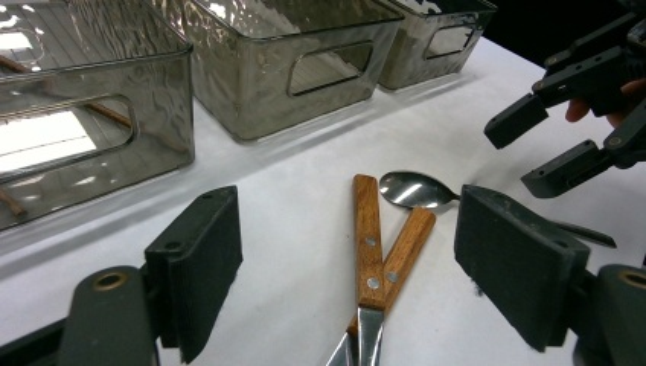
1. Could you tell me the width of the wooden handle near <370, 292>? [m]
0.013
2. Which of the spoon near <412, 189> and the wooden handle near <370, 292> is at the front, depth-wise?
wooden handle
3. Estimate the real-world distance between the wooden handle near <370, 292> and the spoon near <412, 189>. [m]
0.102
